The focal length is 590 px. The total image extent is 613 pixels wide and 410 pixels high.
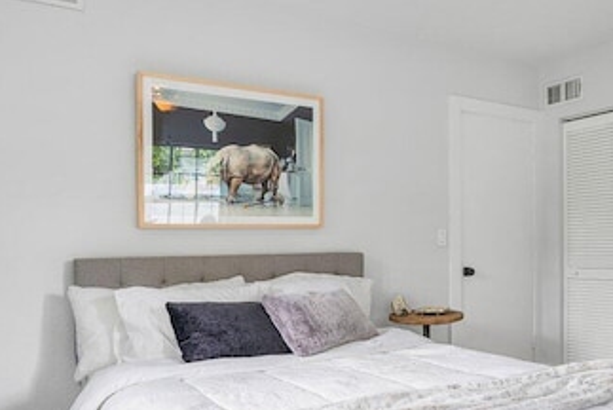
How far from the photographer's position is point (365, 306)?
341 cm

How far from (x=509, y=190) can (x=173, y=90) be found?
261cm

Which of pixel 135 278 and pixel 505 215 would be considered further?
pixel 505 215

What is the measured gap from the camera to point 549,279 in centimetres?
448

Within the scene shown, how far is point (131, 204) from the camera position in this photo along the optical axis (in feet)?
10.5

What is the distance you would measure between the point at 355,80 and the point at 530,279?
2123 mm

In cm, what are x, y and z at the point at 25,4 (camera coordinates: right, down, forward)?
(-131, -94, 303)

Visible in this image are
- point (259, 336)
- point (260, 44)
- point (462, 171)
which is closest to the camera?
point (259, 336)

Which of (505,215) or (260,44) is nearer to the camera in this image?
(260,44)

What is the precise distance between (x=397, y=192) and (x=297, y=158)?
79cm

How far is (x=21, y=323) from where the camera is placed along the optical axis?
2.92 meters

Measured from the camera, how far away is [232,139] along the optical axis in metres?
3.45

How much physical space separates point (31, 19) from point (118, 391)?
186 cm

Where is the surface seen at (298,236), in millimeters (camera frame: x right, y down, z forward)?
(-34, 200, 3633)

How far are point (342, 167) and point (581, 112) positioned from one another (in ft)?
6.47

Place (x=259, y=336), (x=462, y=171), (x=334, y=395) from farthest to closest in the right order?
(x=462, y=171) > (x=259, y=336) > (x=334, y=395)

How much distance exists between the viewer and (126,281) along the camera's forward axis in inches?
120

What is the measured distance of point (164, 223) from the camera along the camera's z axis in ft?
10.6

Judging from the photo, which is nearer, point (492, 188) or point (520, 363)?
point (520, 363)

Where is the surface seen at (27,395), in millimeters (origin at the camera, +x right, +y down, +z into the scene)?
(-1326, 925, 2919)

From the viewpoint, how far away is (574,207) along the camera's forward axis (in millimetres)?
4382

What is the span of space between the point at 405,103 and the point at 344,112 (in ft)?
1.66

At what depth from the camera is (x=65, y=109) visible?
3.09m
